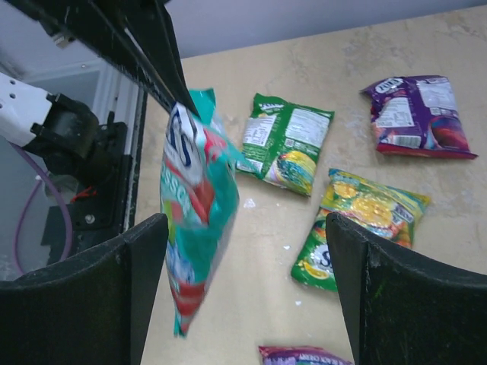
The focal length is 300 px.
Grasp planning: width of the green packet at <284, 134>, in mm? Maybe 117 millimeters.
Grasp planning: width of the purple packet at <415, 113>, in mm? Maybe 125 millimeters.
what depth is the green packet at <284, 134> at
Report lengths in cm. Approximately 44.7 centimeters.
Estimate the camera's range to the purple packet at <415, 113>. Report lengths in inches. Somewhere near 16.9 inches.
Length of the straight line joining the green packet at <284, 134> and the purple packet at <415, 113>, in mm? 190 millimeters or so.
